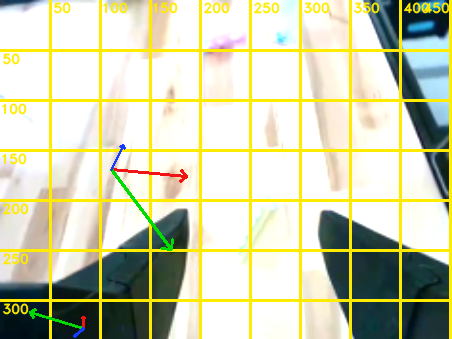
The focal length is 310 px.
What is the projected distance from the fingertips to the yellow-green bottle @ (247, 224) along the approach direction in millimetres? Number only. 152
